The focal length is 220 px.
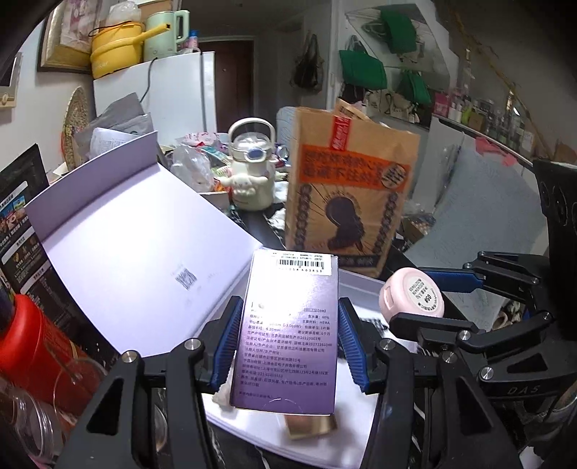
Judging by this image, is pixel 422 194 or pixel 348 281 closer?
pixel 348 281

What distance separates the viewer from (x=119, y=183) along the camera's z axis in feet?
0.78

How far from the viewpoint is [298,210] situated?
266 millimetres

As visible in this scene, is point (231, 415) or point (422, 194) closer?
point (231, 415)

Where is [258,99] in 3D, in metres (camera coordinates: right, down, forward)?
(-0.475, -2.336, 3.015)

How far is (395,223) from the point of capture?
0.904 feet

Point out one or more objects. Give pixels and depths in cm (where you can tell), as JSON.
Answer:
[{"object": "open lavender gift box", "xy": [137, 260], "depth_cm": 20.2}, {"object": "purple box", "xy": [289, 332], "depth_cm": 10.3}, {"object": "white kettle-shaped bottle", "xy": [251, 173], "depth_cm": 40.7}, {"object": "red tin", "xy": [32, 346]}, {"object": "pink compact", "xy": [413, 296], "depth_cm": 12.1}]

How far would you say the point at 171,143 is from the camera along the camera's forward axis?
0.73m

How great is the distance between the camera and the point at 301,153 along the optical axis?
0.726 feet

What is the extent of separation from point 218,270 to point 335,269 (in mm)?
167

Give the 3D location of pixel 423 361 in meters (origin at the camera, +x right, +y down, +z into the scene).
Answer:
(0.054, 0.046, 0.066)

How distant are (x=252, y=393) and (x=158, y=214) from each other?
24.3 cm

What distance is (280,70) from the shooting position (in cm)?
219.0

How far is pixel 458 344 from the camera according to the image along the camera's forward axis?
79mm

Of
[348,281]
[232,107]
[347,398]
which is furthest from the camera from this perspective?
[232,107]

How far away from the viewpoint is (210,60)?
0.61 meters

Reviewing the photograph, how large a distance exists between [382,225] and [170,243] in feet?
0.89

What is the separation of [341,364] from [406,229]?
4.744 ft
